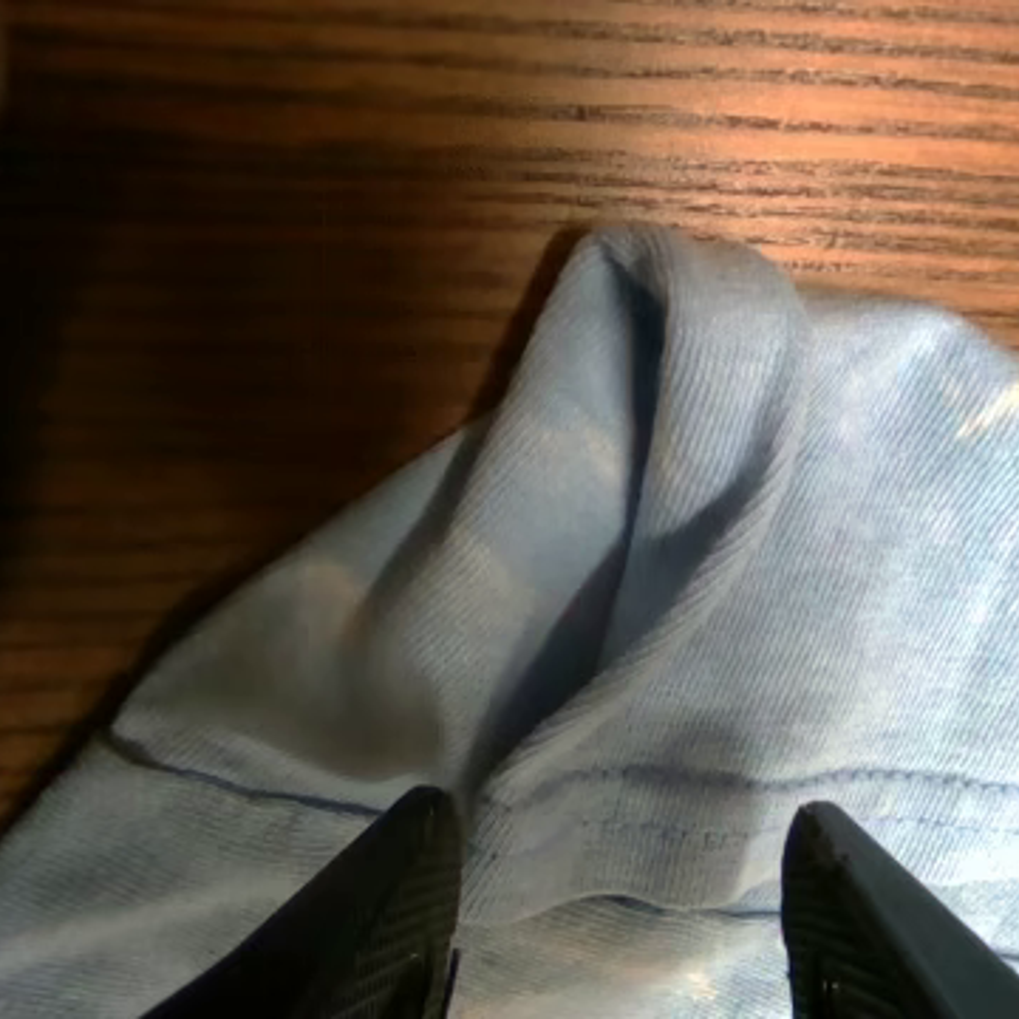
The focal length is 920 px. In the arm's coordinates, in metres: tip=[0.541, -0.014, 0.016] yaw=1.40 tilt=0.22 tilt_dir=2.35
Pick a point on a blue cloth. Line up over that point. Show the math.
Blue cloth: pixel (805, 564)
Where the gripper would land: (603, 759)
Offset right in the picture ~ 0.023 m
Offset up in the picture ~ 0.023 m
Picture right, in the arm's axes = (cos(yaw), sin(yaw)) = (cos(1.40), sin(1.40)) = (0.170, 0.985)
Picture up, in the arm's axes = (-sin(yaw), cos(yaw)) = (-0.985, 0.170)
Move = offset right * picture right + offset up * picture up = 0.023 * (0.170, 0.985) + 0.023 * (-0.985, 0.170) = (-0.019, 0.027) m
New position = tip + move = (0.541, -0.014) + (-0.019, 0.027) = (0.522, 0.013) m
Length of the move = sqrt((-0.019)**2 + 0.027**2) = 0.033 m
Already lined up (within 0.02 m)? 0.033 >= 0.02, so no
